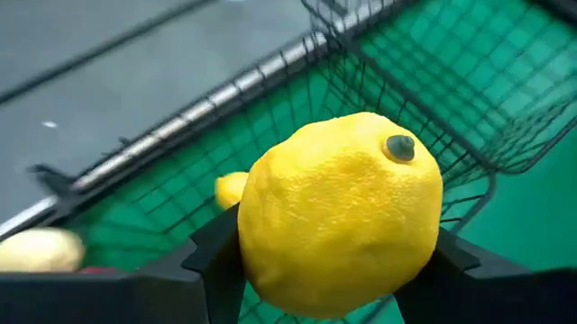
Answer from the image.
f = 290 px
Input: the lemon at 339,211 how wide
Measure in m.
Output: approx. 0.053 m
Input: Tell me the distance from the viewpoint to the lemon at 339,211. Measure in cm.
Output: approx. 6.6 cm
